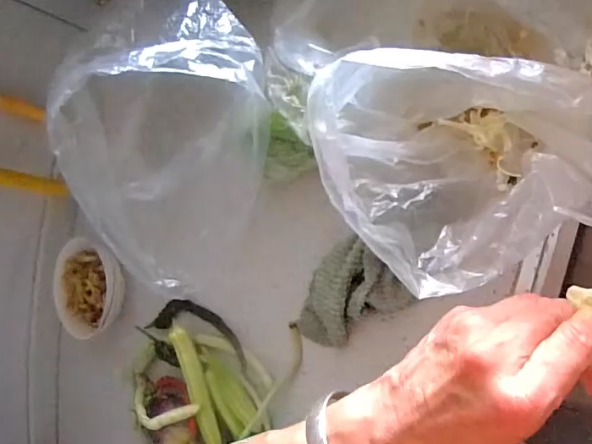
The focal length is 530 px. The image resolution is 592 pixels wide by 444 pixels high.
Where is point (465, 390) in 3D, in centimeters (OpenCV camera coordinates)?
(6.3, 6.4, 18.5)

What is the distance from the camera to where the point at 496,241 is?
0.921 feet

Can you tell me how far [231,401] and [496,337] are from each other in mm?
411

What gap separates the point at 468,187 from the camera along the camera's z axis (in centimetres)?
33.5

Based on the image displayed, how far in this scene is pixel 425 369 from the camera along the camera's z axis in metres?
0.208

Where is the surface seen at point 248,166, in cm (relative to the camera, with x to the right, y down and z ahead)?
(-4.6, -5.1, 48.8)

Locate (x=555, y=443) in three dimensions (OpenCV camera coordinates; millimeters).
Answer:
(218, 196, 385)

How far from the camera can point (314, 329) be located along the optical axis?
0.508 m

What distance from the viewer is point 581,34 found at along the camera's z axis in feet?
1.341

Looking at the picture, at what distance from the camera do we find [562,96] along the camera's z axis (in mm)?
233

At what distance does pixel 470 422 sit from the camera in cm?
18.3

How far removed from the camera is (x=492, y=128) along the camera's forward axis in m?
0.391

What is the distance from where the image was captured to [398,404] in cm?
21.2
